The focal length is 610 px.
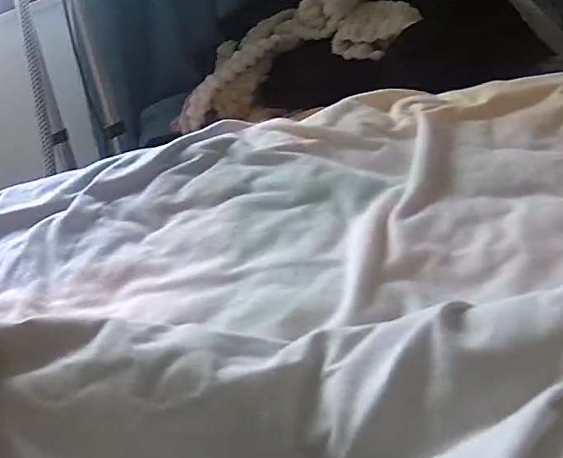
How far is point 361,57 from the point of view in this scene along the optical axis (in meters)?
1.07

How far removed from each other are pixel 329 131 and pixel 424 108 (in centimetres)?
7.6

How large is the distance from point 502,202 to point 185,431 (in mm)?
228

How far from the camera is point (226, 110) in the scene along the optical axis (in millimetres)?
1167

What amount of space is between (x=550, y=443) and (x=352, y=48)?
1038 mm

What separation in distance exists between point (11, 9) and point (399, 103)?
134.2 cm

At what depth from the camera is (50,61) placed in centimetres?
123.5

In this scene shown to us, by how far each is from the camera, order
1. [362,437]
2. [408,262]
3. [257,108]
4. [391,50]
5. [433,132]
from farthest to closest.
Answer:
1. [257,108]
2. [391,50]
3. [433,132]
4. [408,262]
5. [362,437]

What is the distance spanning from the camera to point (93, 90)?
3.822 ft

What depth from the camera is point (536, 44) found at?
1.07 m

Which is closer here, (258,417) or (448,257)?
(258,417)

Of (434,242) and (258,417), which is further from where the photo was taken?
(434,242)

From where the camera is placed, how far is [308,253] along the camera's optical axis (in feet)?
1.00

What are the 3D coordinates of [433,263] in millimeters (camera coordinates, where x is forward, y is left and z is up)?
(275, -69, -15)

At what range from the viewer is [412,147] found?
0.40 m

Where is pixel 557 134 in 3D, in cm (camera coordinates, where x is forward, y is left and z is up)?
(38.0, -18.2, 6.9)

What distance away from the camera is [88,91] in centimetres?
116.3

